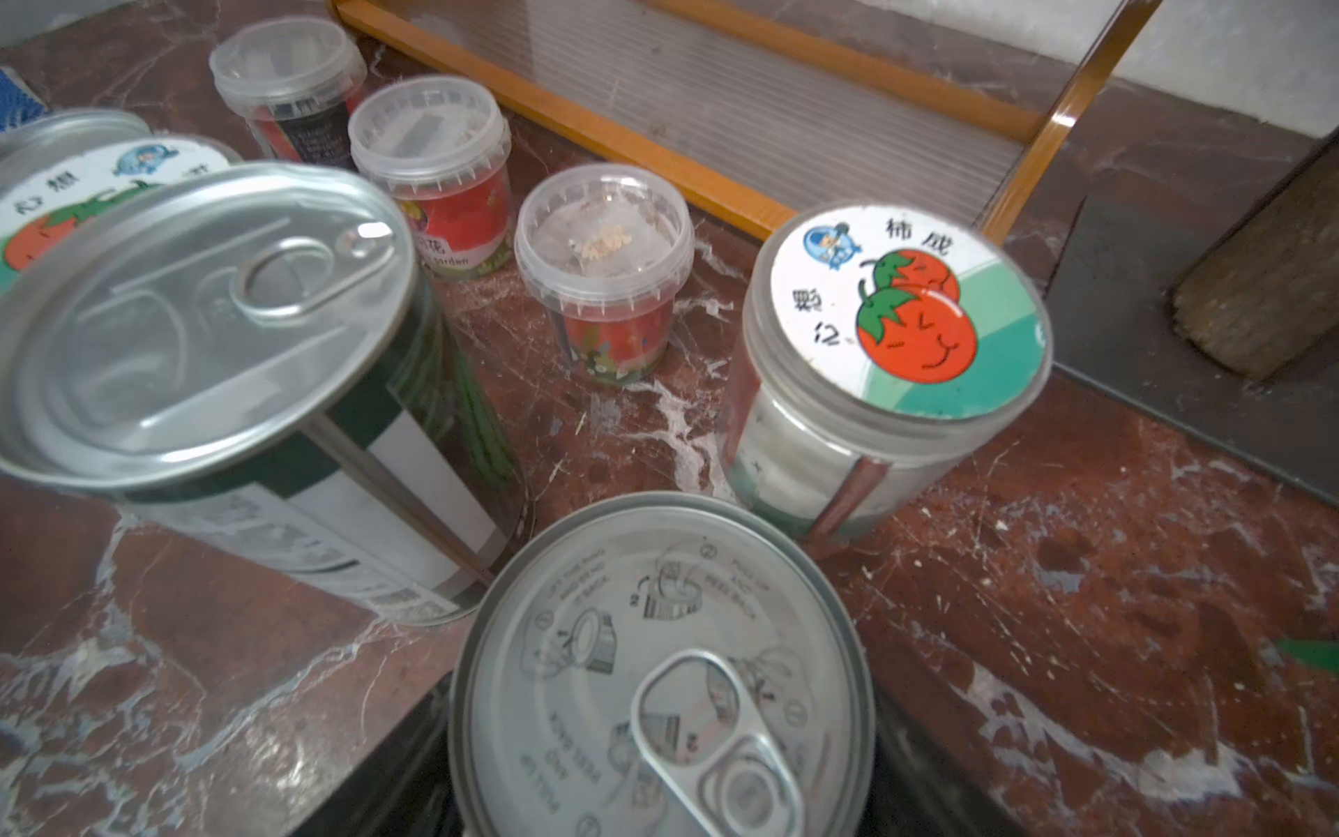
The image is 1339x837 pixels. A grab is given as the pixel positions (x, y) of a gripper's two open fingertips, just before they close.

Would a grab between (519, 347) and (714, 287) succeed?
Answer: No

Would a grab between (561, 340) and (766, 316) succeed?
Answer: No

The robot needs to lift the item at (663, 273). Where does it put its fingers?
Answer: [[506, 301], [709, 282]]

